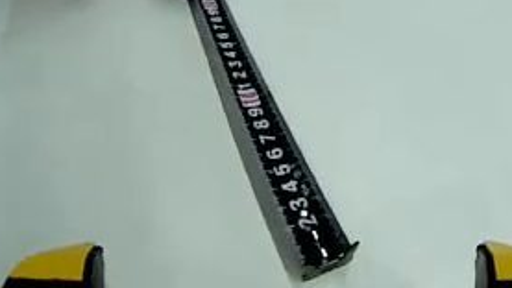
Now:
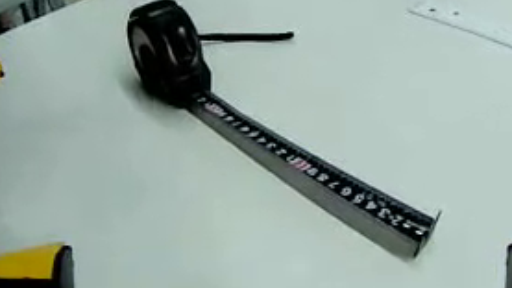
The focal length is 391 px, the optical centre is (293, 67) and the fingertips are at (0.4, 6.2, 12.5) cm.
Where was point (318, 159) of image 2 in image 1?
[271, 99]
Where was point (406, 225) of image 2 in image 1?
[314, 234]
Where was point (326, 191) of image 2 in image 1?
[252, 142]
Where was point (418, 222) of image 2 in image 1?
[330, 239]
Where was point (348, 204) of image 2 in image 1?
[265, 173]
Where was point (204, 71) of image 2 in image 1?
out of view
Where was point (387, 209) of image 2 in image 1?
[306, 200]
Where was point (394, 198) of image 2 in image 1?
[322, 191]
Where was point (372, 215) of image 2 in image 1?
[282, 201]
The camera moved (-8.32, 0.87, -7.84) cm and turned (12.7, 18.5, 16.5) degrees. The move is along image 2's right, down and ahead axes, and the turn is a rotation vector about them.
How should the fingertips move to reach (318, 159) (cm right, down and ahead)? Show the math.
Same point in image 1: (271, 99)
Lens distortion: small
With the camera's turn undone = (271, 99) rotated by (-12.7, -18.5, -16.5) degrees = (159, 220)
Parallax in x = 159 - 318 = -159 px
Pixels from centre = 159 - 293 = -134 px
Depth = (focal length * move right - pixels from centre * move ahead) / parallax = (391 * (-8.32) - (-134) * (-7.84)) / (-159) = (-3253.12 - 1050.56) / (-159) = -4303.68 / (-159) = 27.1 cm
Right of the camera ~ 1.8 cm
Down from the camera ~ 6.5 cm
From the fingertips = (right, down, depth) - fingertips = (1.8, 6.5, 27.1) - (0.4, 6.2, 12.5) = (1.4, 0.3, 14.6) cm
Between the fingers? no
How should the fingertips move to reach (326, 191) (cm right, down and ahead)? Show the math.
Same point in image 1: (252, 142)
Lens distortion: small
With the camera's turn undone = (252, 142) rotated by (-12.7, -18.5, -16.5) degrees = (150, 278)
Parallax in x = 150 - 326 = -176 px
Pixels from centre = 150 - 293 = -143 px
Depth = (focal length * move right - pixels from centre * move ahead) / parallax = (391 * (-8.32) - (-143) * (-7.84)) / (-176) = (-3253.12 - 1121.12) / (-176) = -4374.24 / (-176) = 24.9 cm
Right of the camera ~ 2.2 cm
Down from the camera ~ 8.2 cm
From the fingertips = (right, down, depth) - fingertips = (2.2, 8.2, 24.9) - (0.4, 6.2, 12.5) = (1.8, 2.0, 12.4) cm
Between the fingers? no
